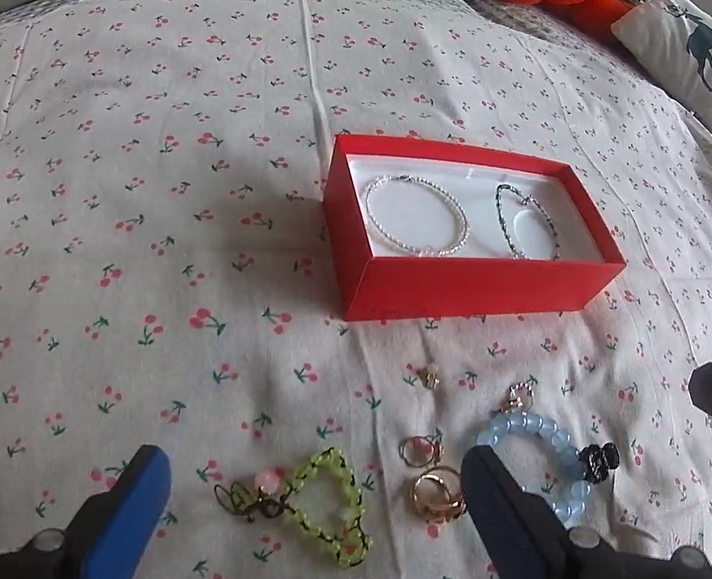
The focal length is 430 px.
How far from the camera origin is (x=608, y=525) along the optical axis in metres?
0.189

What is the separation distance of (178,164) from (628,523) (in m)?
0.365

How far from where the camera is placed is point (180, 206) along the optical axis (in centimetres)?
24.8

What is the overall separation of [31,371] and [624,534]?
340mm

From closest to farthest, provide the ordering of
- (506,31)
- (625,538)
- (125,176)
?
(625,538) → (125,176) → (506,31)

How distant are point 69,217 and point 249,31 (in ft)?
0.832

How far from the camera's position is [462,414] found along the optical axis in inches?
8.57

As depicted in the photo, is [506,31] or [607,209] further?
[506,31]

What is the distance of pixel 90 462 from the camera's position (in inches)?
6.11

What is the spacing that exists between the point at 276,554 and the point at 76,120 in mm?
341

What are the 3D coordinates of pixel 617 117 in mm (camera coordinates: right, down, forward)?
(350, -236, 461)

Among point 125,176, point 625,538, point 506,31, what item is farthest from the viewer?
point 506,31

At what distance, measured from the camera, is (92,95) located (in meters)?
0.296

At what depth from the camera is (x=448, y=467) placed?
199 millimetres

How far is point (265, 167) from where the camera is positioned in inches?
10.93

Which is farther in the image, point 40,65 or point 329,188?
point 40,65

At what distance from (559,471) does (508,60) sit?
0.442 metres

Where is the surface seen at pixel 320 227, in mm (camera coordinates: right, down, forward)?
(-21, -39, 264)

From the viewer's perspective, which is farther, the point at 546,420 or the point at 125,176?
the point at 125,176

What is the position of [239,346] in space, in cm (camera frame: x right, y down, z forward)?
(-5.7, 2.7, 20.3)

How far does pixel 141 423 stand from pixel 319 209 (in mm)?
168

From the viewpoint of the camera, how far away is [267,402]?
0.193 meters

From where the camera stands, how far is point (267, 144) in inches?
11.51
